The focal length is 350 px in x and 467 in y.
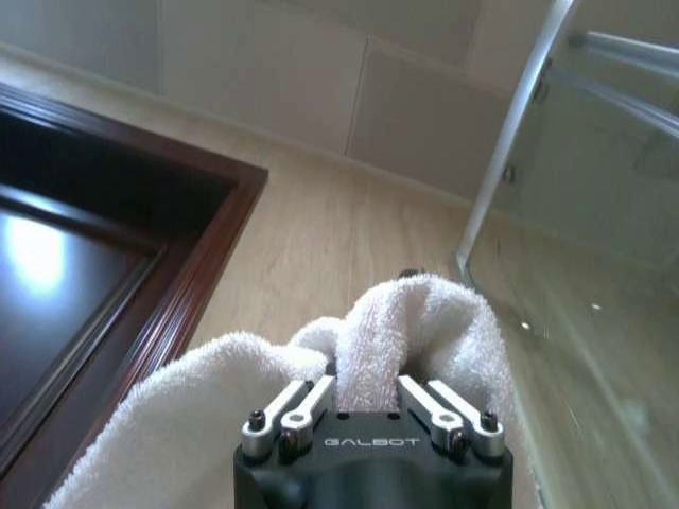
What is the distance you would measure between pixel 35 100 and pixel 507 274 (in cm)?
121.8

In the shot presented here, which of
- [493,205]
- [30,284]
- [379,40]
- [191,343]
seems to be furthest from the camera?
[379,40]

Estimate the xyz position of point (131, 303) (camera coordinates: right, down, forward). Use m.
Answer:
(-0.426, 0.069, 0.692)

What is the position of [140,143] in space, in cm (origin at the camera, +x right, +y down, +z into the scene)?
(-50.8, -21.6, 86.5)

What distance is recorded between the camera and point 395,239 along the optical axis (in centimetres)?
93.0

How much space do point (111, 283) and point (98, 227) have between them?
16.5cm

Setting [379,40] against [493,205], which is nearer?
[493,205]

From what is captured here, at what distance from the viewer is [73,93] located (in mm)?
999

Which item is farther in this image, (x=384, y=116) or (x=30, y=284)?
(x=384, y=116)

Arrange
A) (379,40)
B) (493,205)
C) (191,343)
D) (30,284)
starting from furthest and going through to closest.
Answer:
(379,40)
(493,205)
(30,284)
(191,343)

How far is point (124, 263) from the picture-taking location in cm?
75.8

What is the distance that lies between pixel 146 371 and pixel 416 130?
0.916 meters

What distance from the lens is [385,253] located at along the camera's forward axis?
869 mm

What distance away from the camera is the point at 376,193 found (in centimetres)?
107.7

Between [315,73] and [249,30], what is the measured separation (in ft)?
0.690

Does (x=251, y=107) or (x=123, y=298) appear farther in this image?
(x=251, y=107)

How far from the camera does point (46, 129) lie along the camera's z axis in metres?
0.834

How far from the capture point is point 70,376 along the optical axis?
21.98 inches

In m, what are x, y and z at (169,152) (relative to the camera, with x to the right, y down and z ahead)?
(-0.439, -0.201, 0.872)

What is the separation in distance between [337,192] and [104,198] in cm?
60.8

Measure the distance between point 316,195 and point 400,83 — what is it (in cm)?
37.8

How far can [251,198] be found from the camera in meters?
0.836

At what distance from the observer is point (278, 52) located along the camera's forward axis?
1.034 m
